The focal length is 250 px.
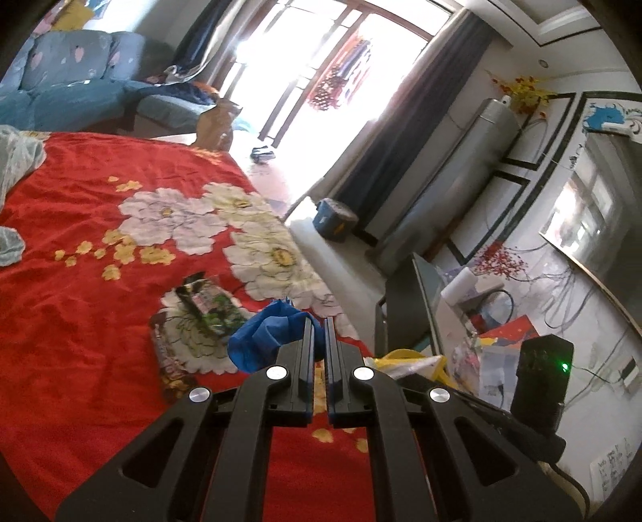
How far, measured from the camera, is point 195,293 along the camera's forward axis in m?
0.222

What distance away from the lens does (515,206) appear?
1202mm

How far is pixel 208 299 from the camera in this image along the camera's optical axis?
0.230 metres

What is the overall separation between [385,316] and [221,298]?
123.1 cm

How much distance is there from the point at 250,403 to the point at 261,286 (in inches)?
9.84

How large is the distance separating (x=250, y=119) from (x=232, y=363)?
8.531 feet

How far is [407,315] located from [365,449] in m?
0.961

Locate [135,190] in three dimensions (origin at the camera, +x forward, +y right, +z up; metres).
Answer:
(0.292, -0.286, 0.113)

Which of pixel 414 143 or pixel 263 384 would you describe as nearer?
pixel 263 384

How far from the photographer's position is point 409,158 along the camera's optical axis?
1.865 m

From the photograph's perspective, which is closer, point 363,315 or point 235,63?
point 363,315

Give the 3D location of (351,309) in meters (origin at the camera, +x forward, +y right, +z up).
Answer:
(1.431, 0.190, -0.269)

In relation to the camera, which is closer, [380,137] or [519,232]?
[519,232]

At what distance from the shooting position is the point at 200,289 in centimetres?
23.0

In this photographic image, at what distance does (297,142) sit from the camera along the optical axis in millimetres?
2501

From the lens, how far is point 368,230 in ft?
7.413

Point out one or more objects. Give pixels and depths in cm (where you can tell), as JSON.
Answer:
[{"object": "brown snack bar wrapper", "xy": [171, 361], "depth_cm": 16.8}, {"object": "crumpled blue wrapper", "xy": [265, 337], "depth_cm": 12.4}, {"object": "red flowered bedspread", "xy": [80, 313]}, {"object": "cluttered desk", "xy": [482, 321], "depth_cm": 99.0}, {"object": "blue box", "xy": [335, 219], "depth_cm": 186.6}, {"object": "green foil packet", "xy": [211, 307], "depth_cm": 22.8}]

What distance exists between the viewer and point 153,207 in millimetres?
293
